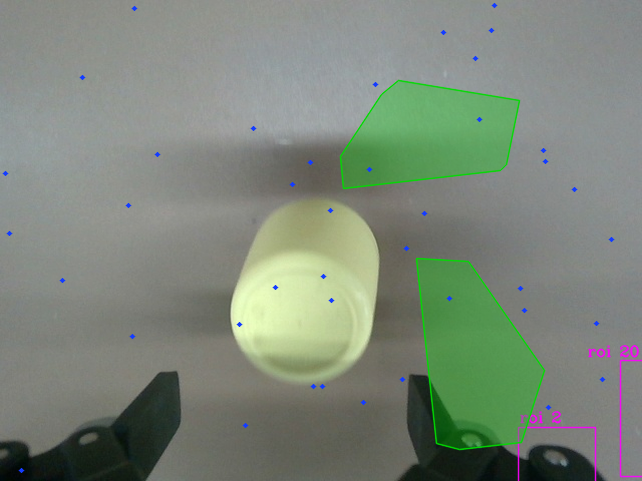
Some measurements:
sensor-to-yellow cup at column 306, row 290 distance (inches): 5.8
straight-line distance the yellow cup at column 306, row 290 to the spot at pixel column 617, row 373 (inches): 8.7
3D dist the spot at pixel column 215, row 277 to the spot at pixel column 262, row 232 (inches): 2.6
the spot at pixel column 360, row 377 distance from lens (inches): 9.8
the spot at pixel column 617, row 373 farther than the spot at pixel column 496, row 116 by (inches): 1.3
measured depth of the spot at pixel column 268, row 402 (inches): 10.1
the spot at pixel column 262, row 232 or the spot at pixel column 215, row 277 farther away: spot at pixel column 215, row 277
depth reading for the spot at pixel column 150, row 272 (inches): 9.4
